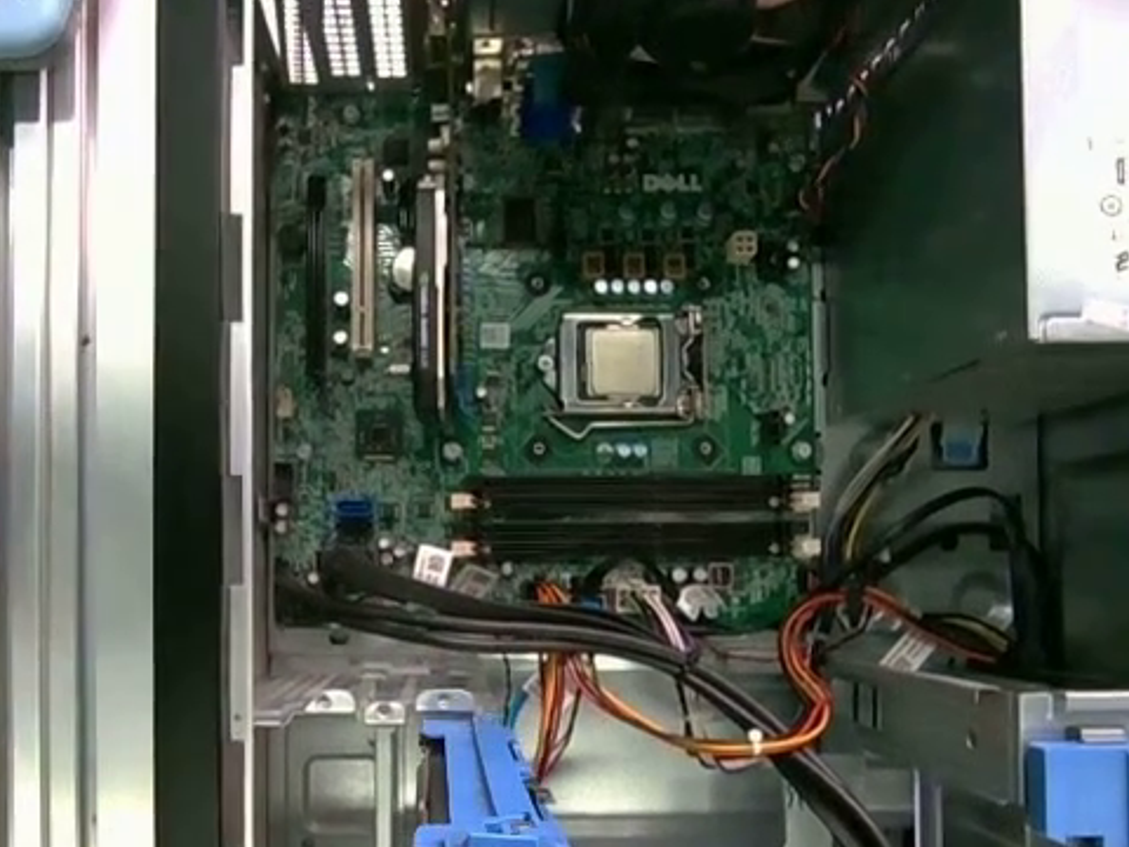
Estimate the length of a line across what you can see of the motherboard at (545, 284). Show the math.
Real size ≈ 20.5 cm
Edges: (533, 578), (553, 115)
Apparent size = √((553 - 533)² + (578 - 115)²) = 463 px
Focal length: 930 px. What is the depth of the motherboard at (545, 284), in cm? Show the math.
Depth = focal length · real size / apparent size = 930 · 20.5 / 463 = 41.2 cm
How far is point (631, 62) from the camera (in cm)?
34.4
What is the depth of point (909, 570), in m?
0.42
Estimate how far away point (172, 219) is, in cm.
26.2
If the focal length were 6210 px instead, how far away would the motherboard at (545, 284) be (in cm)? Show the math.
Depth = focal length · real size / apparent size = 6210 · 20.5 / 463 = 275.0 cm
